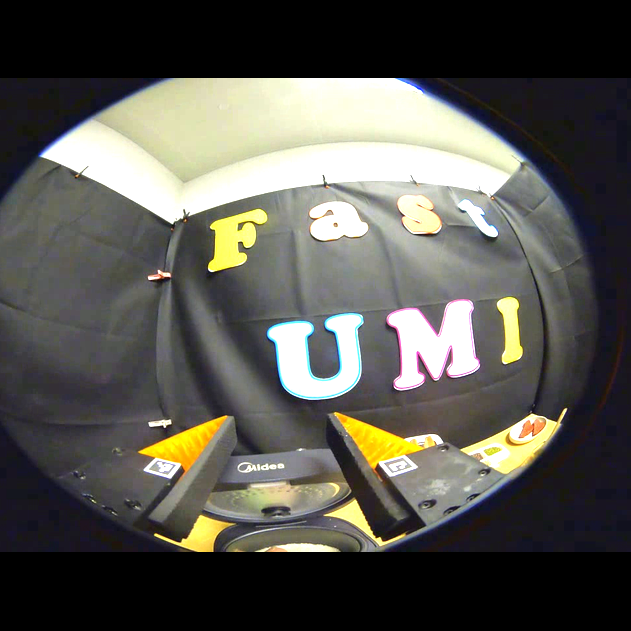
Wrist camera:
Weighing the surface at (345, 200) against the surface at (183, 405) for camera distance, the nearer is the surface at (183, 405).
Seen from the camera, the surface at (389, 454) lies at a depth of 78 mm.
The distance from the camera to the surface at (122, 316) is 525 mm.
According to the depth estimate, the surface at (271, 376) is 645 mm from the camera.
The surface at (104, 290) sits 451 mm from the camera.
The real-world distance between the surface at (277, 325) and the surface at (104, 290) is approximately 669 mm.
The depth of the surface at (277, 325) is 699 mm.
